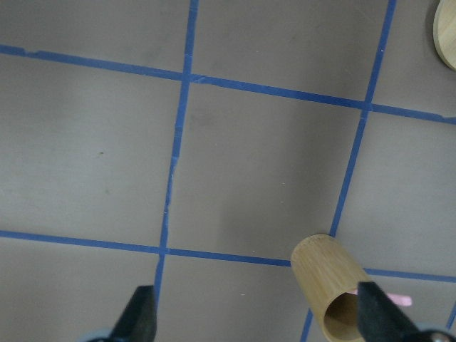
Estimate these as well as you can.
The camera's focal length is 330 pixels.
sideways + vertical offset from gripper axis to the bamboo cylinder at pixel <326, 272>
Move the gripper 10.3 cm to the right and 8.9 cm down.
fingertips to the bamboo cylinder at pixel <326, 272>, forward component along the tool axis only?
22.7 cm.
